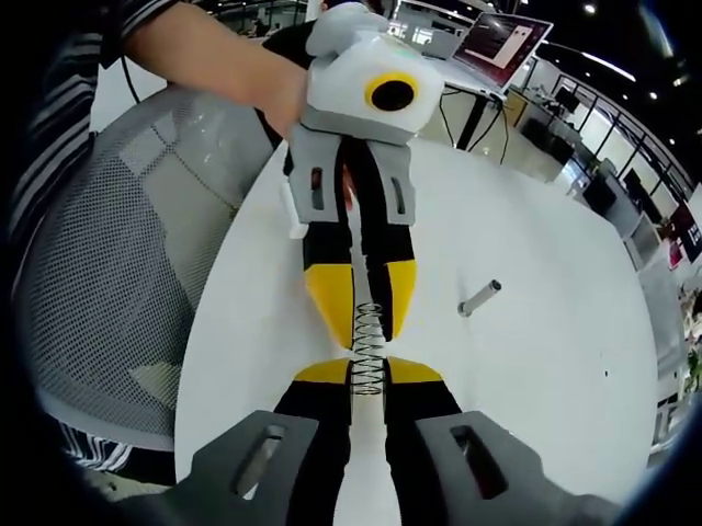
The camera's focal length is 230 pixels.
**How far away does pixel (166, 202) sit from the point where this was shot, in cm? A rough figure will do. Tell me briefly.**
That's 19 centimetres.

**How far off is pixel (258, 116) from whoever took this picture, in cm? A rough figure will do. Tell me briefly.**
About 29 centimetres from the camera.

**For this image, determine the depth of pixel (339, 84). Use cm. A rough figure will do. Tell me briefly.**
9 centimetres or so.

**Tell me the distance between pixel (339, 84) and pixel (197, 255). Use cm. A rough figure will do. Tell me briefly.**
Approximately 24 centimetres.

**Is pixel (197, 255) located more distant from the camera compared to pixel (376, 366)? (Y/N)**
Y

